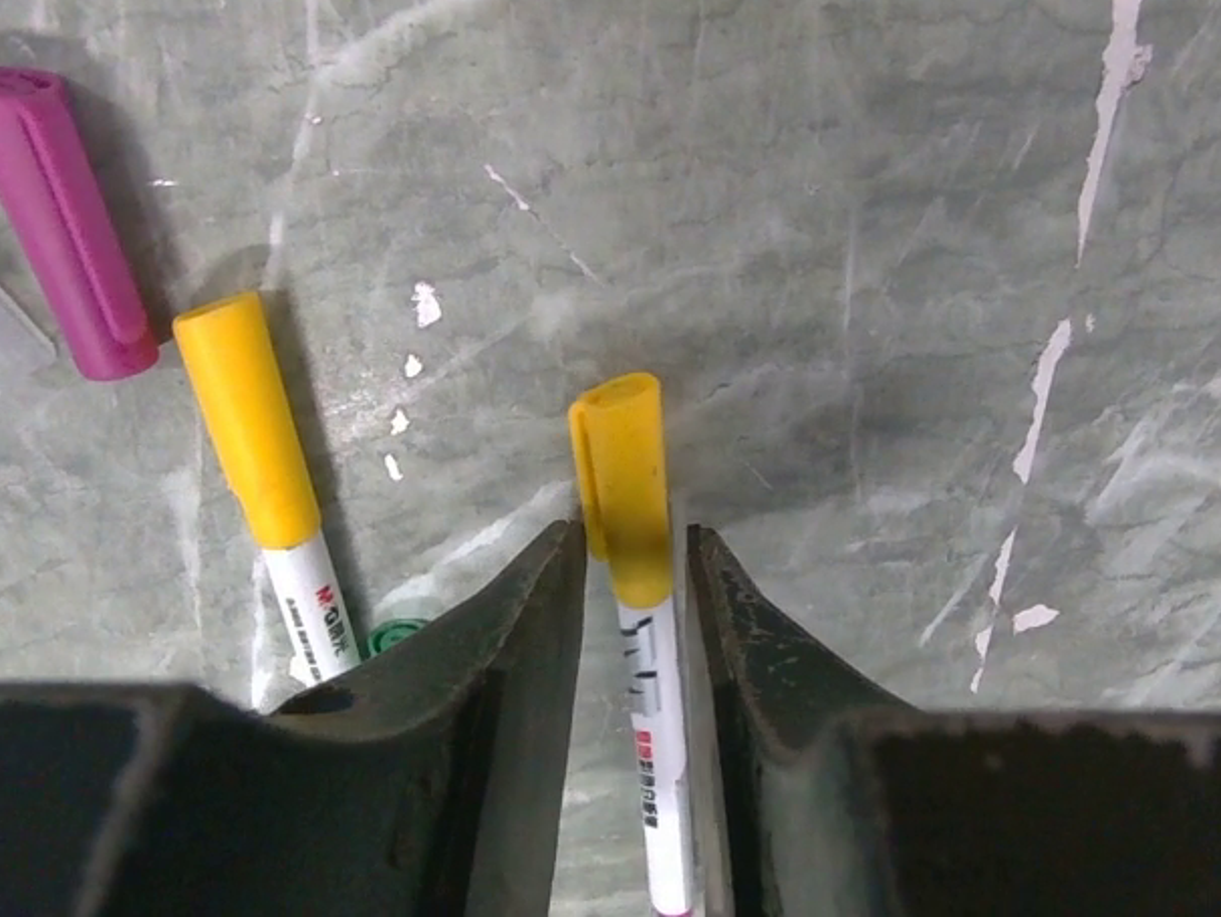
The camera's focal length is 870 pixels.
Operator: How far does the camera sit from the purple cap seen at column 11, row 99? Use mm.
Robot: 106 millimeters
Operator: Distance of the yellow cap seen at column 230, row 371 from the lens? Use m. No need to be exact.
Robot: 0.13 meters
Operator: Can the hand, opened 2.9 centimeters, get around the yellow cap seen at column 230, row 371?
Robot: yes
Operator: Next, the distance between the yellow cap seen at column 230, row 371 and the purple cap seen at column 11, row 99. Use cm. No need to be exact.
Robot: 4 centimeters
